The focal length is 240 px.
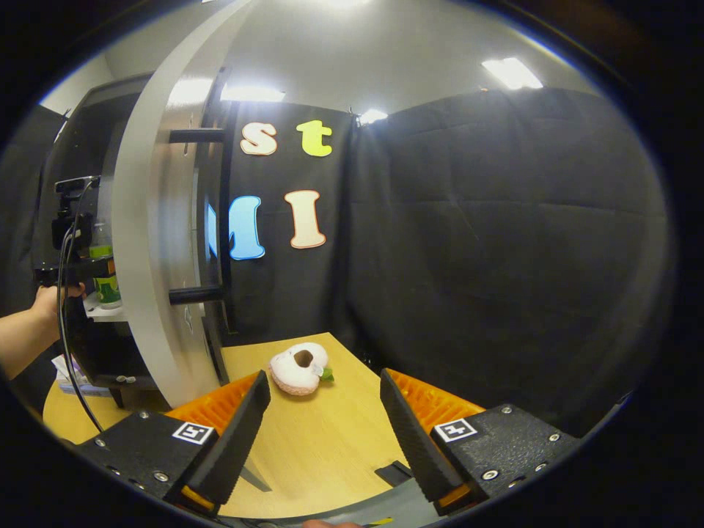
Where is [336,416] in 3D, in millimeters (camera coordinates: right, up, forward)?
(-25, -421, 455)

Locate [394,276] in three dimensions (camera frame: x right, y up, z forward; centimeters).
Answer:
(18.2, -6.2, 99.2)

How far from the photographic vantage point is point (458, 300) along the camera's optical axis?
0.817m

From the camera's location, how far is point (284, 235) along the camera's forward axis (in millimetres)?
949

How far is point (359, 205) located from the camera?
1085mm

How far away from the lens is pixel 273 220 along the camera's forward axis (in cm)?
92.9

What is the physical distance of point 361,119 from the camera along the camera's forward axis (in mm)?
1220

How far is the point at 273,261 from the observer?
0.918 m

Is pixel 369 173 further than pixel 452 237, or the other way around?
pixel 369 173

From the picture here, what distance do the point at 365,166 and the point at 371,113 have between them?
0.560 m

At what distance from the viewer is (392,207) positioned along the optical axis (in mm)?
987

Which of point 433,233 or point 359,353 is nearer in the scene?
point 433,233

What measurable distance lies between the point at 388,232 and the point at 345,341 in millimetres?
628

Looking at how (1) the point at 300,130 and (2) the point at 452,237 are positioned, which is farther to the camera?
(1) the point at 300,130

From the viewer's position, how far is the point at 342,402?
51.2cm

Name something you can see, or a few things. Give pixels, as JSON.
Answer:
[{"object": "bare forearm", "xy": [17, 334]}, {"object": "black cable", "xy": [65, 323]}]

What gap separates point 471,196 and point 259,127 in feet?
3.374

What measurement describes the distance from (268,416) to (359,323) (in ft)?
2.383
